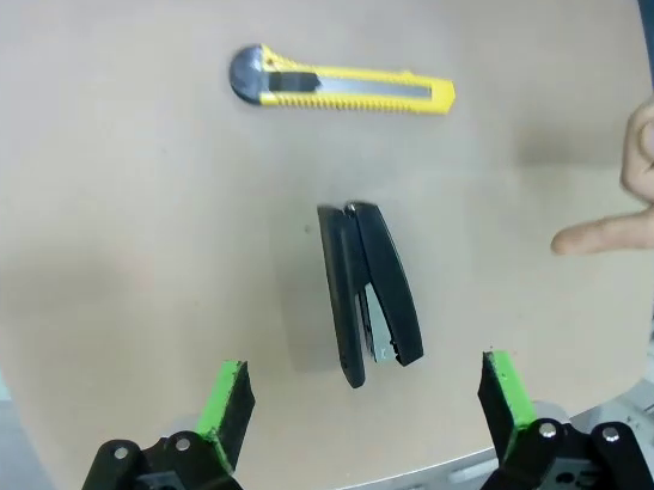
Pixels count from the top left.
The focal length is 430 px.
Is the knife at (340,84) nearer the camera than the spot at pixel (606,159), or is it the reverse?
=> It looks like the knife at (340,84) is nearer.
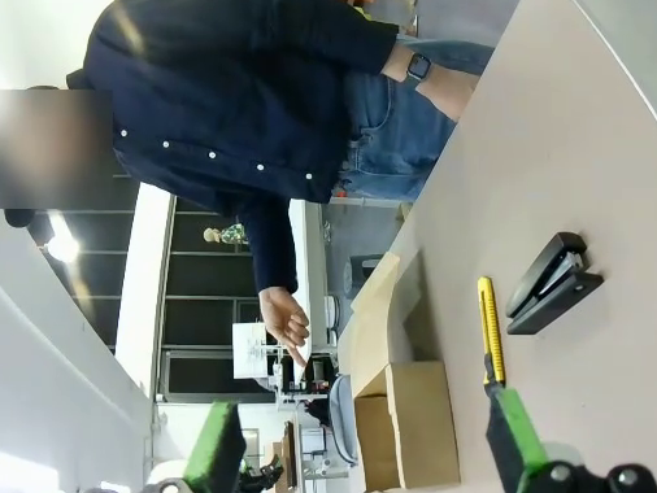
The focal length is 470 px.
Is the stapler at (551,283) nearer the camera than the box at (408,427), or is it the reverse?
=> It looks like the stapler is nearer.
